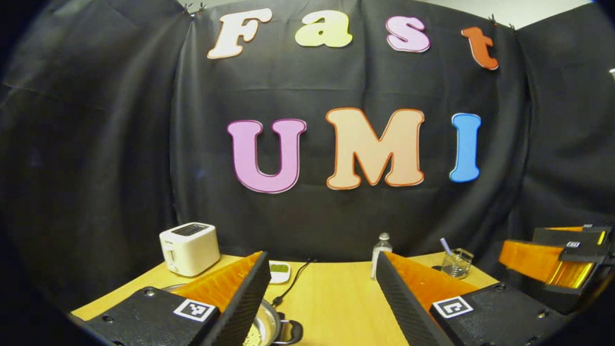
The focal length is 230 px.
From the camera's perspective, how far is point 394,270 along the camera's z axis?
0.117m

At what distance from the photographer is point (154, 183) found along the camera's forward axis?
75.4 cm

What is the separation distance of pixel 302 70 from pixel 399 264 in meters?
0.779

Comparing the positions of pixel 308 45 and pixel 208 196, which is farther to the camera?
pixel 208 196

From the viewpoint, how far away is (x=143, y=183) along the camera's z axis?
0.695 metres

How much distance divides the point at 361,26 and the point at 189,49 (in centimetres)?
79.0

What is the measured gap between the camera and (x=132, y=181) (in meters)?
0.637

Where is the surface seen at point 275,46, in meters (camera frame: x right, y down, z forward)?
(-0.134, -0.560, 0.742)

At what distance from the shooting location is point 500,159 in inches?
23.07

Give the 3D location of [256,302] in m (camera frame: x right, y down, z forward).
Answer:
(-0.031, 0.088, 0.110)

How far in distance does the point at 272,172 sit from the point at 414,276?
0.724 m

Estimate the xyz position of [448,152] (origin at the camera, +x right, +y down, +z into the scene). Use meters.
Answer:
(0.485, -0.073, 0.658)

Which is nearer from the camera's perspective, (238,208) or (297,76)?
(297,76)

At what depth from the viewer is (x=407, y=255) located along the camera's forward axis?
0.740 m

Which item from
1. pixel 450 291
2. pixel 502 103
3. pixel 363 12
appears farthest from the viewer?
pixel 363 12

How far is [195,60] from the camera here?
0.797 m

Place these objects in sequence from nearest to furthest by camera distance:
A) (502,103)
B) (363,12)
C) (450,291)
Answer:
(450,291) < (502,103) < (363,12)

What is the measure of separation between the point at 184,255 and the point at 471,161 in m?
1.009

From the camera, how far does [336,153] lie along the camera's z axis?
2.414 feet

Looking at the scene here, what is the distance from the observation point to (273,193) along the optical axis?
81.1cm

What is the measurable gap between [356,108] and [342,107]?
4.8cm

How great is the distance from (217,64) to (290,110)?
0.433 m
